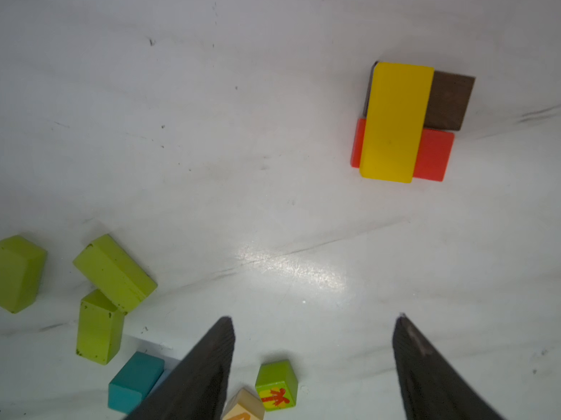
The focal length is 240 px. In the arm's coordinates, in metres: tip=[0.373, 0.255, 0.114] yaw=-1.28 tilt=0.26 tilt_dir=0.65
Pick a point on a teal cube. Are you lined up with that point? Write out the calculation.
Teal cube: at (132, 385)
Going straight down, the gripper lands at: (321, 232)
Gap right in the picture ≈ -0.163 m
Gap up in the picture ≈ -0.129 m
Picture right, in the arm's axes = (cos(yaw), sin(yaw)) = (cos(-1.28), sin(-1.28)) = (0.287, -0.958)
Picture up, in the arm's axes = (-sin(yaw), cos(yaw)) = (0.958, 0.287)
Move = gap right · picture right + gap up · picture up = -0.163 · (0.287, -0.958) + (-0.129) · (0.958, 0.287) = (-0.170, 0.119) m
Target = tip + move = (0.373, 0.255) + (-0.170, 0.119) = (0.203, 0.374) m
Length of the move = √((-0.170)² + 0.119²) = 0.208 m
Lined up (within 0.02 m)? 0.208 ≥ 0.02, so no
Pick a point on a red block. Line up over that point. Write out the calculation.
Red block: at (436, 140)
Going straight down, the gripper lands at: (321, 232)
Gap right in the picture ≈ 0.073 m
Gap up in the picture ≈ 0.067 m
Picture right, in the arm's axes = (cos(yaw), sin(yaw)) = (cos(-1.28), sin(-1.28)) = (0.287, -0.958)
Picture up, in the arm's axes = (-sin(yaw), cos(yaw)) = (0.958, 0.287)
Move = gap right · picture right + gap up · picture up = 0.073 · (0.287, -0.958) + 0.067 · (0.958, 0.287) = (0.085, -0.051) m
Target = tip + move = (0.373, 0.255) + (0.085, -0.051) = (0.458, 0.204) m
Length of the move = √(0.085² + (-0.051)²) = 0.099 m
Lined up already (within 0.02 m)? 0.099 ≥ 0.02, so no
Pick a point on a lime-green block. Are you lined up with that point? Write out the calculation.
Lime-green block: at (103, 262)
Going straight down, the gripper lands at: (321, 232)
Gap right in the picture ≈ -0.175 m
Gap up in the picture ≈ -0.024 m
Picture right, in the arm's axes = (cos(yaw), sin(yaw)) = (cos(-1.28), sin(-1.28)) = (0.287, -0.958)
Picture up, in the arm's axes = (-sin(yaw), cos(yaw)) = (0.958, 0.287)
Move = gap right · picture right + gap up · picture up = -0.175 · (0.287, -0.958) + (-0.024) · (0.958, 0.287) = (-0.073, 0.161) m
Target = tip + move = (0.373, 0.255) + (-0.073, 0.161) = (0.300, 0.416) m
Length of the move = √((-0.073)² + 0.161²) = 0.177 m
Lined up (within 0.02 m)? 0.177 ≥ 0.02, so no
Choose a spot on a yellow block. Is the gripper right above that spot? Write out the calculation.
Yellow block: at (400, 85)
Going straight down, the gripper lands at: (321, 232)
Gap right in the picture ≈ 0.045 m
Gap up in the picture ≈ 0.095 m
Picture right, in the arm's axes = (cos(yaw), sin(yaw)) = (cos(-1.28), sin(-1.28)) = (0.287, -0.958)
Picture up, in the arm's axes = (-sin(yaw), cos(yaw)) = (0.958, 0.287)
Move = gap right · picture right + gap up · picture up = 0.045 · (0.287, -0.958) + 0.095 · (0.958, 0.287) = (0.104, -0.016) m
Target = tip + move = (0.373, 0.255) + (0.104, -0.016) = (0.477, 0.239) m
Length of the move = √(0.104² + (-0.016)²) = 0.105 m
Lined up (within 0.02 m)? 0.105 ≥ 0.02, so no
